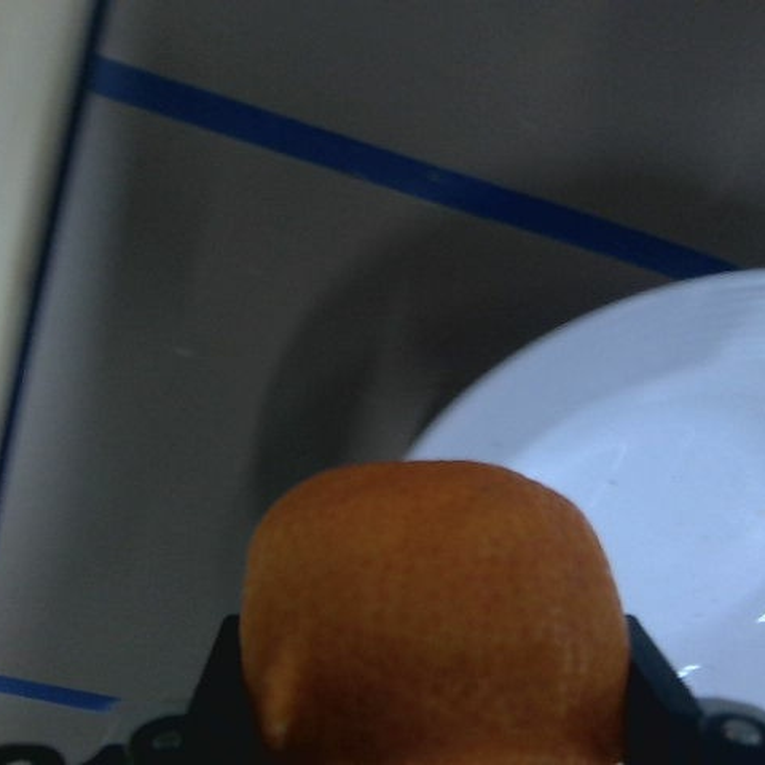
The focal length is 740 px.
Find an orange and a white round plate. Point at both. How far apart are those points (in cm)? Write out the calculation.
Orange: pixel (432, 620), depth ≈ 12.6 cm
White round plate: pixel (698, 413), depth ≈ 24.0 cm
Gap across the image ≈ 10.1 cm
Depth gap = 24.0 − 12.6 = 11.4 cm
Total distance = √(gap across the image² + depth gap²) = √(10.1² + 11.4²) = 15.2 cm
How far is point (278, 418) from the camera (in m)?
0.242
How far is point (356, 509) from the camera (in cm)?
13.8
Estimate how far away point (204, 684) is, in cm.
12.5
